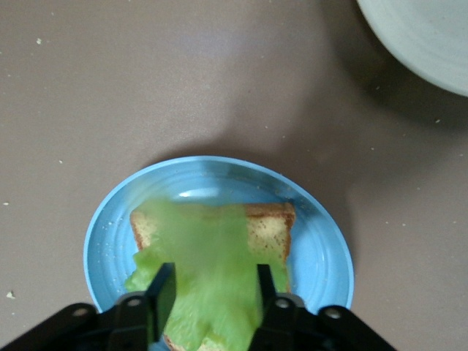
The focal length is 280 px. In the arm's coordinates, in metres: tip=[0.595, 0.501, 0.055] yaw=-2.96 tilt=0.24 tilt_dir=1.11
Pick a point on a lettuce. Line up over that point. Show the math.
Lettuce: at (208, 263)
Where the gripper would land: (223, 258)
Gap right in the image ~ -0.010 m
Gap up in the image ~ -0.003 m
Image right, in the arm's axes = (cos(yaw), sin(yaw)) = (cos(-2.96), sin(-2.96)) = (-0.984, -0.181)
Image up, in the arm's axes = (-sin(yaw), cos(yaw)) = (0.181, -0.984)
Move = gap right * image right + gap up * image up = -0.010 * (-0.984, -0.181) + (-0.003) * (0.181, -0.984) = (0.009, 0.005) m
Target = tip + move = (0.595, 0.501) + (0.009, 0.005) = (0.604, 0.506) m
Length of the move = sqrt(0.009**2 + 0.005**2) = 0.010 m
Lined up to begin with (within 0.02 m)? 0.010 < 0.02, so yes
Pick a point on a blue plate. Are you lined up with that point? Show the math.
Blue plate: at (110, 235)
Where the gripper would land: (223, 258)
Gap right in the image ~ -0.092 m
Gap up in the image ~ 0.000 m
Image right, in the arm's axes = (cos(yaw), sin(yaw)) = (cos(-2.96), sin(-2.96)) = (-0.984, -0.181)
Image up, in the arm's axes = (-sin(yaw), cos(yaw)) = (0.181, -0.984)
Move = gap right * image right + gap up * image up = -0.092 * (-0.984, -0.181) + 0.000 * (0.181, -0.984) = (0.091, 0.017) m
Target = tip + move = (0.595, 0.501) + (0.091, 0.017) = (0.686, 0.518) m
Length of the move = sqrt(0.091**2 + 0.017**2) = 0.093 m
Lined up (within 0.02 m)? 0.093 >= 0.02, so no
